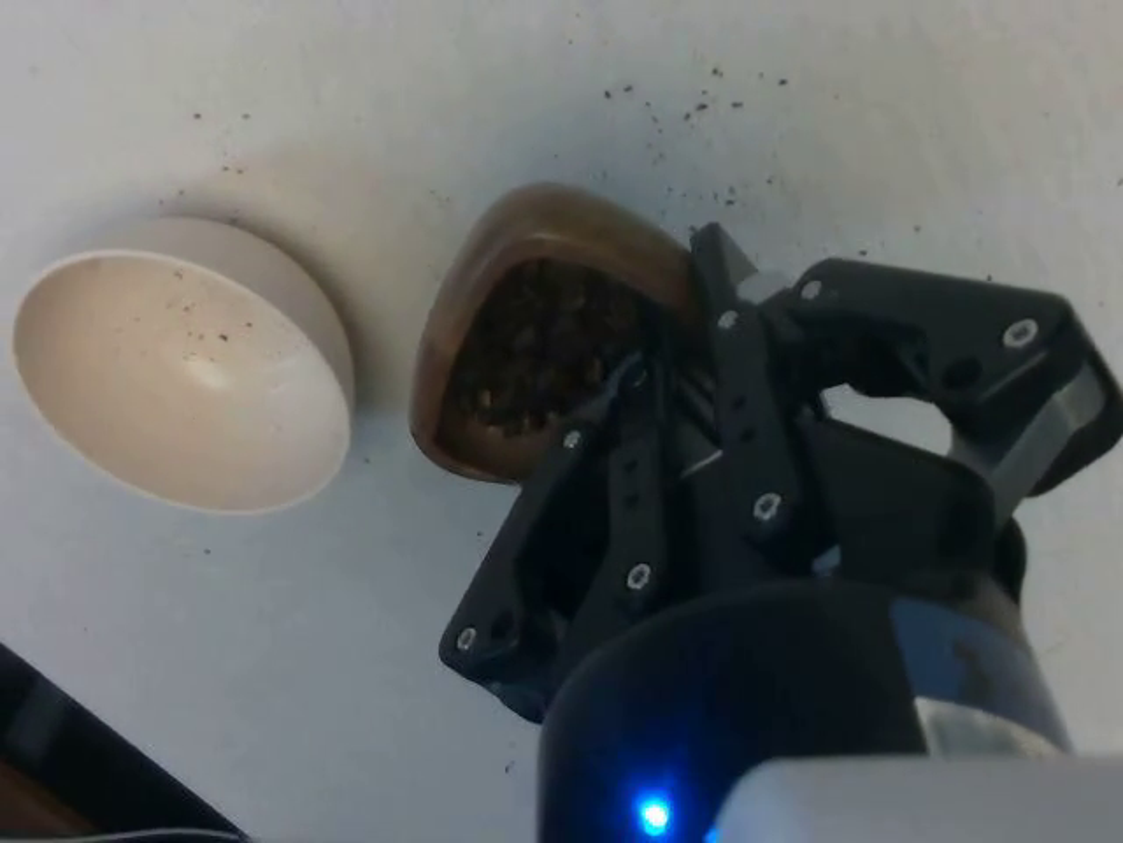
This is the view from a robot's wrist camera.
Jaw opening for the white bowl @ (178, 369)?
approximately 0.116 m
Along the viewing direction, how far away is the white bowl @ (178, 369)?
approximately 0.429 m
